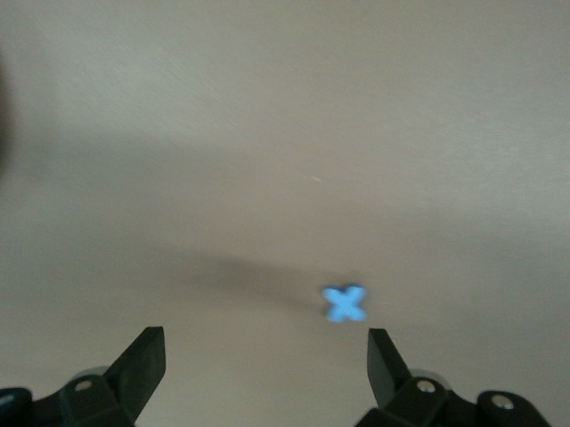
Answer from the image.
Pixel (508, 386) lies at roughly 23.8 centimetres from the camera.
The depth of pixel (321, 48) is 21.2 centimetres.
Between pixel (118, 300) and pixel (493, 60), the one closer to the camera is pixel (493, 60).
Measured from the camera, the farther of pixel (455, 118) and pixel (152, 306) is pixel (152, 306).
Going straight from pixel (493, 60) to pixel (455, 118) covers 3.9 centimetres.
